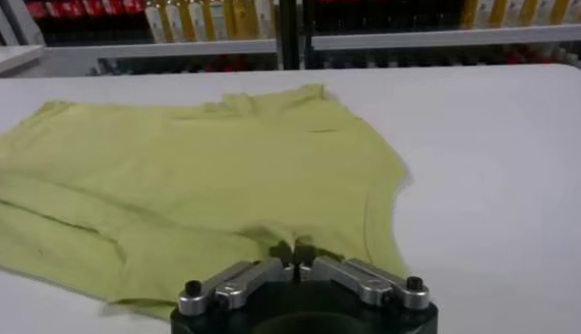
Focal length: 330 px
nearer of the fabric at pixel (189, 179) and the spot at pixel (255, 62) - the fabric at pixel (189, 179)
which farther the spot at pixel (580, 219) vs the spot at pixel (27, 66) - the spot at pixel (27, 66)
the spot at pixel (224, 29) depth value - 42 in
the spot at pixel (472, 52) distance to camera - 45 in
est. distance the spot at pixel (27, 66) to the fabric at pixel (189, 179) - 34 in
